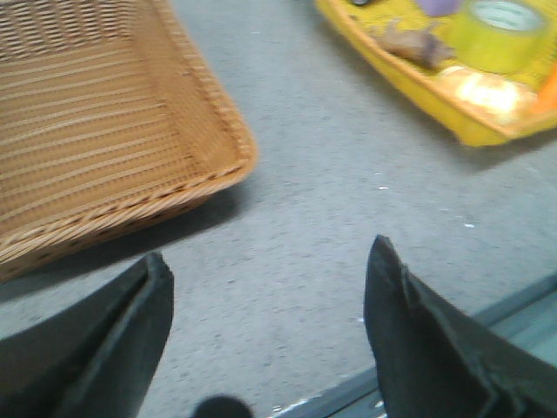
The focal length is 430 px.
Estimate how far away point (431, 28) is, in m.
0.525
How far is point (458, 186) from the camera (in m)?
0.405
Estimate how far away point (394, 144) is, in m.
0.440
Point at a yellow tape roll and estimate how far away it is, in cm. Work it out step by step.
Position in the image: (496, 37)
Opposite edges: (455, 20), (538, 48)
Size in pixels = √((538 − 455)² + (48 − 20)²) = 88 px
True size ≈ 10.1 cm
Distance from the camera = focal length × true size ÷ size in pixels = 430 × 10.1 ÷ 88 = 49.4 cm
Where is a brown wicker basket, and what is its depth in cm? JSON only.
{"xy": [123, 132], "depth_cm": 40.5}
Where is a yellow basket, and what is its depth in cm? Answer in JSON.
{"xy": [352, 21], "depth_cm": 47.8}
